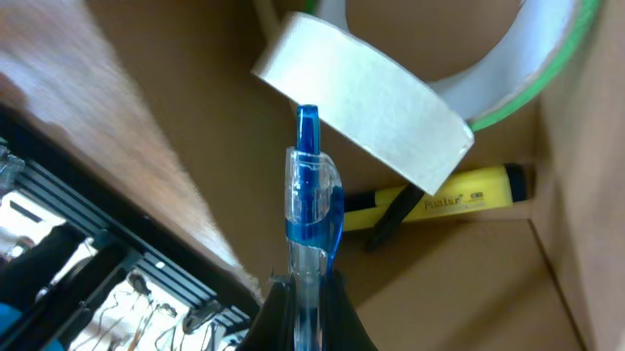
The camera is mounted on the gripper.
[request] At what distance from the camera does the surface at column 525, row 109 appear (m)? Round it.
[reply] Approx. 0.16m.
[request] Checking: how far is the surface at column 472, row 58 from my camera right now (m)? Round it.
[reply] Approx. 0.16m.
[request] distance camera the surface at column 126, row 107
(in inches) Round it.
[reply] Approx. 9in.
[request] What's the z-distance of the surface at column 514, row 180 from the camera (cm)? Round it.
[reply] Approx. 18cm.
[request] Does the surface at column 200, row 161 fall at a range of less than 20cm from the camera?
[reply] Yes.
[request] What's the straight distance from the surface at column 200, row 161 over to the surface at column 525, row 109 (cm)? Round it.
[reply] Approx. 16cm.
